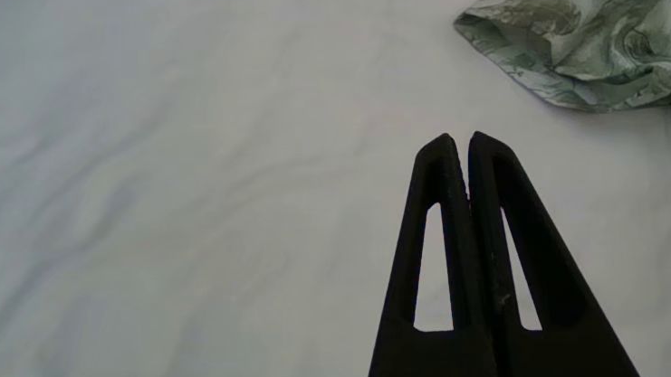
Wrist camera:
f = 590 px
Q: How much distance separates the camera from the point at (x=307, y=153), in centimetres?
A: 37.8
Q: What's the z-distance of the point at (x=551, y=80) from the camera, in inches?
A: 15.4
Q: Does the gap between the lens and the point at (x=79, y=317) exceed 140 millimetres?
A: Yes
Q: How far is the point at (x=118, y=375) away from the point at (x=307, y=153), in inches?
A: 6.4
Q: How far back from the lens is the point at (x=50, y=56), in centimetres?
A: 41.3
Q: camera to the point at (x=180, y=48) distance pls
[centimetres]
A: 41.7
